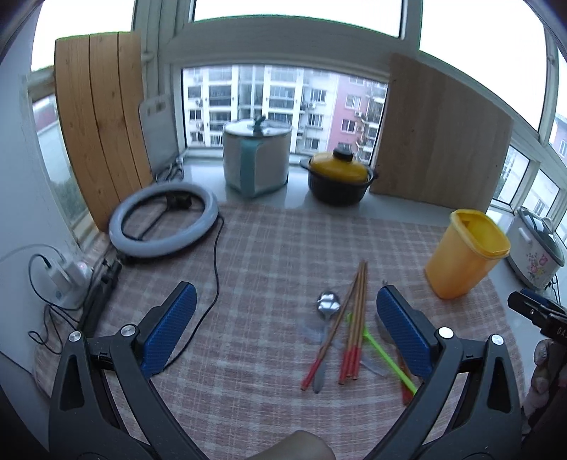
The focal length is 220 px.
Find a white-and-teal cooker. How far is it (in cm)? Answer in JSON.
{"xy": [257, 159], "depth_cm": 44.8}
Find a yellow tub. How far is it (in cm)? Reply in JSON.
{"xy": [464, 262], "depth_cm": 26.1}
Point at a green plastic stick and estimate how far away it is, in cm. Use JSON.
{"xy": [385, 356], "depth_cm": 23.9}
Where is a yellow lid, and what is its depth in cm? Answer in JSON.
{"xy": [337, 177], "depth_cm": 47.3}
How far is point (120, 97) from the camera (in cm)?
32.9
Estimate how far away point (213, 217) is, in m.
0.411
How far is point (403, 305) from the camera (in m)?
0.085
